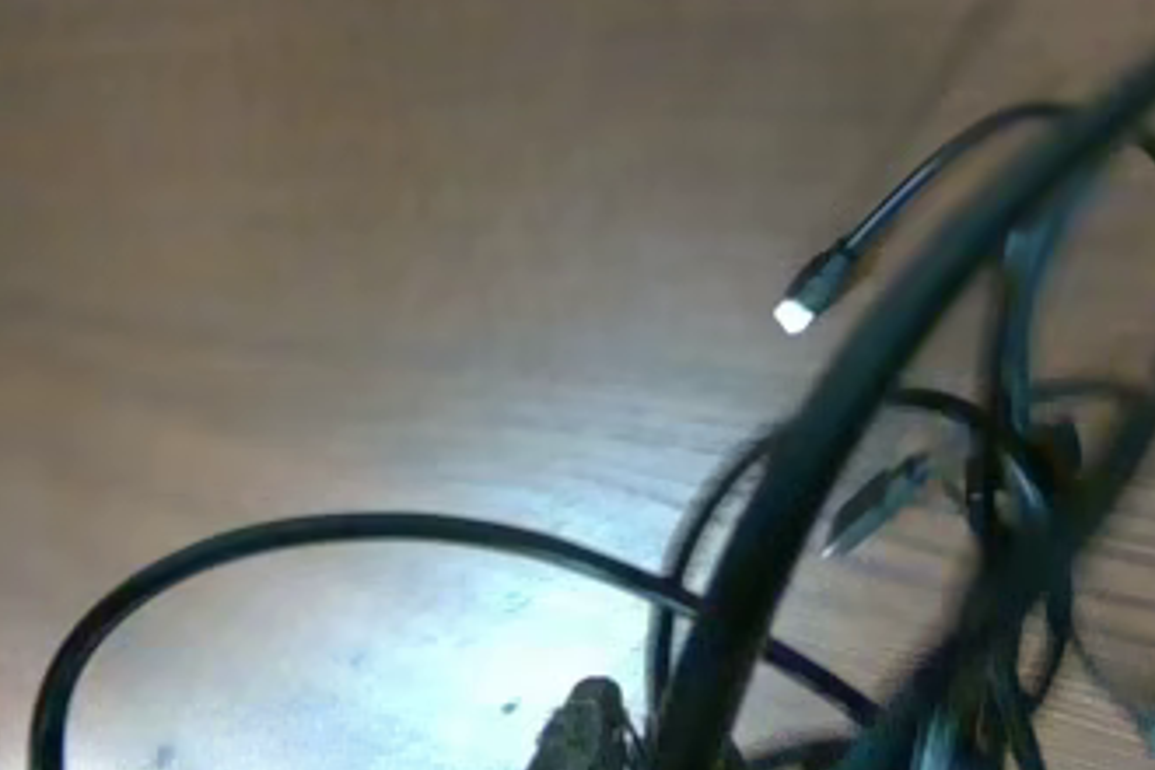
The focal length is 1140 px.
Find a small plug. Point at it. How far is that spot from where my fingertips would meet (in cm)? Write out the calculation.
Where the fingertips would meet: pixel (649, 739), depth ≈ 9.5 cm
Small plug: pixel (813, 292), depth ≈ 27.8 cm
Forward = object depth - fingertip depth = 27.8 - 9.5 = 18.3 cm
Right of the fingertips ≈ 4.0 cm
Down from the fingertips ≈ -4.2 cm
Total distance = sqrt(forward^2 + right^2 + down^2) = sqrt(18.3^2 + 4.0^2 + (-4.2)^2) = 19.2 cm
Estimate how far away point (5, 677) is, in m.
0.65
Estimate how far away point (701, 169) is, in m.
0.29
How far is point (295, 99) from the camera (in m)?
0.38
